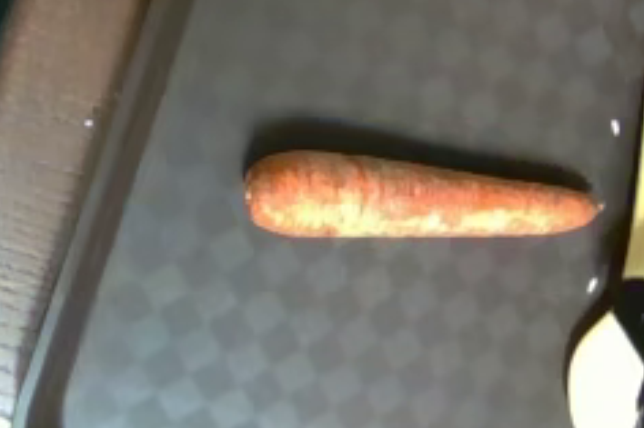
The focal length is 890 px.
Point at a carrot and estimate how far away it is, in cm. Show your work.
Pixel: (323, 194)
Opposite edges: (422, 167), (422, 235)
Apparent span = 235 - 167 = 68 px
Real span ~ 2.3 cm
Depth = focal length * real span / apparent span = 890 * 2.3 / 68 = 30.1 cm
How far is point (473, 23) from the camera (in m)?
0.315
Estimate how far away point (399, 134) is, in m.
0.310
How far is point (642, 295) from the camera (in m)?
0.296
